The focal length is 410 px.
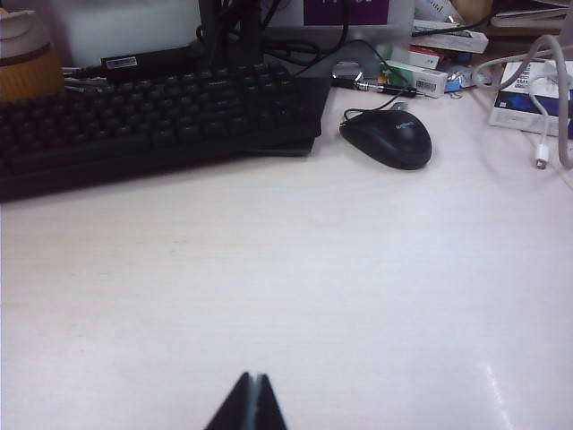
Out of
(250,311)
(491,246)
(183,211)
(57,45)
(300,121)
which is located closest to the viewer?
(250,311)

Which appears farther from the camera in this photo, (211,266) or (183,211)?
(183,211)

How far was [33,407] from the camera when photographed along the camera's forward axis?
0.218 m

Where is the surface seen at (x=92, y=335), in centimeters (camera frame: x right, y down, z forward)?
(-12.6, 7.4, 25.5)

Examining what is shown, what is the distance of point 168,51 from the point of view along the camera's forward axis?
0.539 meters

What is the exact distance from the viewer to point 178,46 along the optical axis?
1.907ft

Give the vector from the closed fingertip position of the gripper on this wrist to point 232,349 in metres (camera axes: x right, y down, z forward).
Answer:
(-0.028, 0.042, 0.148)

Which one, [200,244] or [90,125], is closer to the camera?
[200,244]

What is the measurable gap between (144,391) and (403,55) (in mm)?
527

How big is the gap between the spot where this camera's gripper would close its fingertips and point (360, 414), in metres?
0.138

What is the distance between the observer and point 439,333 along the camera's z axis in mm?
246

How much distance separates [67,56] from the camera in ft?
1.994

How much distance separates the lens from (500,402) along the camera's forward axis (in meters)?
0.212

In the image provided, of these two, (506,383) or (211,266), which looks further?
(211,266)

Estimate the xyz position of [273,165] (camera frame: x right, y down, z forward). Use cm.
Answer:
(-2.1, -5.2, 41.1)

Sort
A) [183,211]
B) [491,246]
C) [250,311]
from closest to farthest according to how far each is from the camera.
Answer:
[250,311] < [491,246] < [183,211]

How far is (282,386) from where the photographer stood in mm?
223

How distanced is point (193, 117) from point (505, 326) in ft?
1.055

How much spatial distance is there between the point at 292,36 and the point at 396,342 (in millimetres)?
449

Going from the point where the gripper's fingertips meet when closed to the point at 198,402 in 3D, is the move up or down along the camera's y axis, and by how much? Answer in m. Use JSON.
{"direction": "down", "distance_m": 0.062}

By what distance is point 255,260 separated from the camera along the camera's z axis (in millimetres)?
302

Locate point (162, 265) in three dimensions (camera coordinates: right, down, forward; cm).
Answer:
(-9.8, 3.7, 30.2)

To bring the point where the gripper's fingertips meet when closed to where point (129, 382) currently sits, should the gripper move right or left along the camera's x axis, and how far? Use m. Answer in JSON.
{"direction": "left", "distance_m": 0.083}

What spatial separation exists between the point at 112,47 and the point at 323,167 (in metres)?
0.401

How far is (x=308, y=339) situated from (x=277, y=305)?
3.3 centimetres

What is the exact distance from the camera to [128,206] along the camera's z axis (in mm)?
363

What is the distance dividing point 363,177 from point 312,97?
184 millimetres
